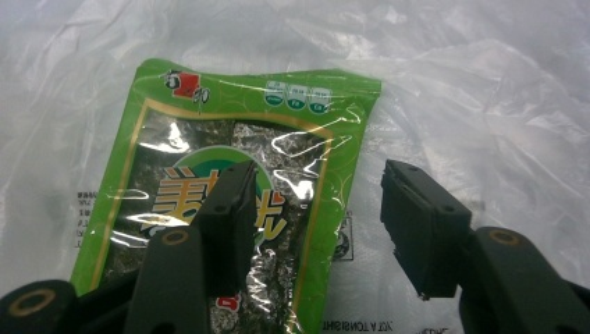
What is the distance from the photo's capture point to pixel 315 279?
117mm

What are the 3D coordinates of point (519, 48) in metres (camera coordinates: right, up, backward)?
(0.093, 0.049, -0.123)

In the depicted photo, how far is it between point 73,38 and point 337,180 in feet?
0.53

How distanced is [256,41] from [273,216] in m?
0.10

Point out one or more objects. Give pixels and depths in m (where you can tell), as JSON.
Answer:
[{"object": "clear plastic bag", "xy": [473, 98]}, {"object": "green seaweed packet", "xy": [277, 153], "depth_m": 0.128}]

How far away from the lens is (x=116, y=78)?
0.16m

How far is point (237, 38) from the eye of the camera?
0.540ft

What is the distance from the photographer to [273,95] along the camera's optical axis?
0.427ft

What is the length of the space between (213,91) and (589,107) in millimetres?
145

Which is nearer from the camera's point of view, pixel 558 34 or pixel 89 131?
pixel 558 34

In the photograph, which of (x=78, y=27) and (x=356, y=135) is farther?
(x=78, y=27)

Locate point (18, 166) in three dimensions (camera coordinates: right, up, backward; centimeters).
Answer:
(-13.8, 0.1, -15.0)

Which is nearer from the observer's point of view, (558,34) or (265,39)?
(558,34)

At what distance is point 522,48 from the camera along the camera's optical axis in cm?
12.3

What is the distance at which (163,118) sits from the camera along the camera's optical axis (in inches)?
5.21

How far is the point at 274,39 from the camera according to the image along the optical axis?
6.26 inches

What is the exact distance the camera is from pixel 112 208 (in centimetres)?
12.6

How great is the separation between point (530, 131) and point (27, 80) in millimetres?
246
